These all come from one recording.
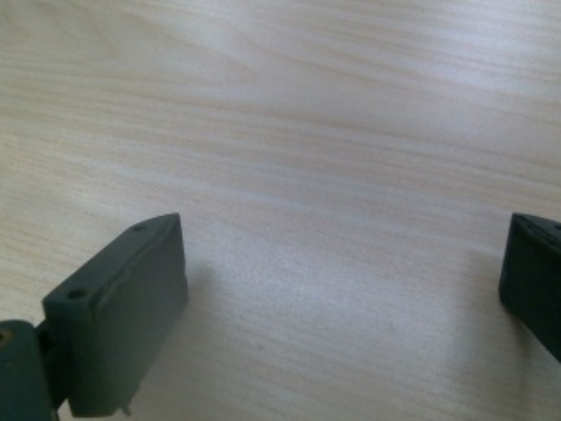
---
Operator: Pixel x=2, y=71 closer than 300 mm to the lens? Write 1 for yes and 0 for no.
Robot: 1
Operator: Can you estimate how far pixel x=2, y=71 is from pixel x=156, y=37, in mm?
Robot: About 61 mm.
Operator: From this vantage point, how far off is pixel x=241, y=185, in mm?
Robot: About 125 mm.
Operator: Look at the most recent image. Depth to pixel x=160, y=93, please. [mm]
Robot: About 147 mm.
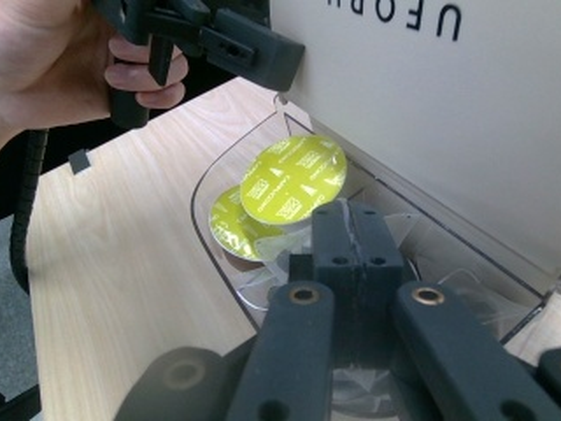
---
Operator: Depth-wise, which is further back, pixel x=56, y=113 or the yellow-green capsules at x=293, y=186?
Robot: Pixel x=56, y=113.
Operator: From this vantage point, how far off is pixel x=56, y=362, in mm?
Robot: About 283 mm.
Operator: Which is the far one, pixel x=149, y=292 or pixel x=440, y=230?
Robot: Pixel x=149, y=292.
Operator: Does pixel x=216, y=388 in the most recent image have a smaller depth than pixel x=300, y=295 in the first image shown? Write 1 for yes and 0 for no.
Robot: 1
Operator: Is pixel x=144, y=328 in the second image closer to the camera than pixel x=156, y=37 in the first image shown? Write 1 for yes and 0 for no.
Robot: 0
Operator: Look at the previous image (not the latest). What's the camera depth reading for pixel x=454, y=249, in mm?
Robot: About 110 mm.
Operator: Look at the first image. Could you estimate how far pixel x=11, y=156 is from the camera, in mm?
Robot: About 138 mm.
